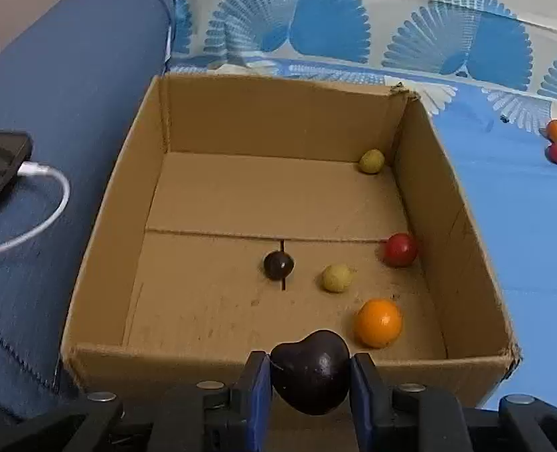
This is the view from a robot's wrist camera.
The camera is separated from the surface at (86, 152) by 416 mm.
The camera is separated from the surface at (312, 190) by 535 mm.
The camera is separated from the surface at (45, 122) by 398 mm.
The camera is separated from the surface at (525, 423) by 81 mm.
The camera is separated from the surface at (192, 117) by 536 mm.
The camera is separated from the surface at (443, 333) by 400 mm.
